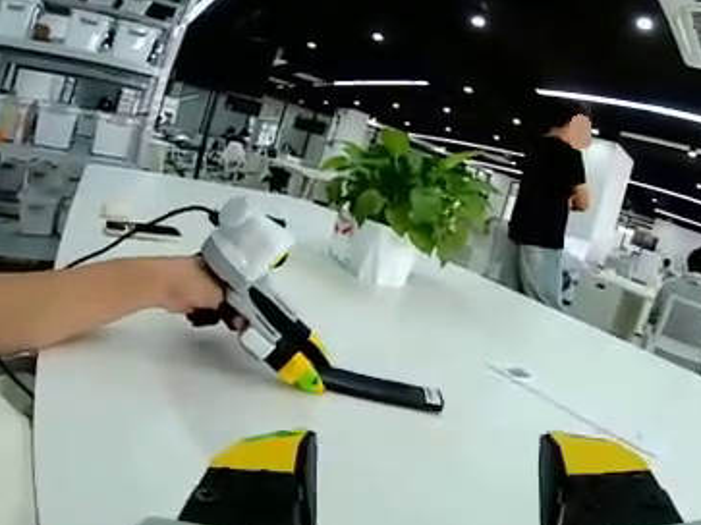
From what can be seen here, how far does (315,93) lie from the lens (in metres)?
5.37

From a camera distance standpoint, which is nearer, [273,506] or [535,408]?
[273,506]

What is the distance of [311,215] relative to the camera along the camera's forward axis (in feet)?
5.28

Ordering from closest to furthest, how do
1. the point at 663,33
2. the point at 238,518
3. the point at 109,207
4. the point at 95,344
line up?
the point at 238,518
the point at 95,344
the point at 109,207
the point at 663,33

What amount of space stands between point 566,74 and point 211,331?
14.983 ft

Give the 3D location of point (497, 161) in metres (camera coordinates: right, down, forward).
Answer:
(1.908, -1.346, 4.991)

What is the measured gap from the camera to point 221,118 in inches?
214.48

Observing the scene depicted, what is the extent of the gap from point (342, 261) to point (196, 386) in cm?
63.9

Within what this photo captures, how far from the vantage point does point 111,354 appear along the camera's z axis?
1.136ft

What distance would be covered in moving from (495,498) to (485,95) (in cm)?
549.9

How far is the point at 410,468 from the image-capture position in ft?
1.03

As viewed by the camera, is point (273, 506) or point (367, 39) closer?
point (273, 506)

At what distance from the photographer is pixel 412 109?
514.9 centimetres

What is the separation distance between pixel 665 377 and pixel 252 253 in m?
0.87

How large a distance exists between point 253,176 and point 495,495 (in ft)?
18.93

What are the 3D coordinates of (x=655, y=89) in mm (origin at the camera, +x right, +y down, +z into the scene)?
(2989, -1771, 2959)

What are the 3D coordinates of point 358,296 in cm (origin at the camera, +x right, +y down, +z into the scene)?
(1.4, 6.3, 76.3)

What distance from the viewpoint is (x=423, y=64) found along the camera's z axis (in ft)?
15.82

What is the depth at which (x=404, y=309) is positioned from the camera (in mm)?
752

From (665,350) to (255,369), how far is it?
2650 millimetres

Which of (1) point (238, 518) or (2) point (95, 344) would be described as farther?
(2) point (95, 344)

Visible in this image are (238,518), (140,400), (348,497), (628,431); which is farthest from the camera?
(628,431)

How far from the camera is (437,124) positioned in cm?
511.4
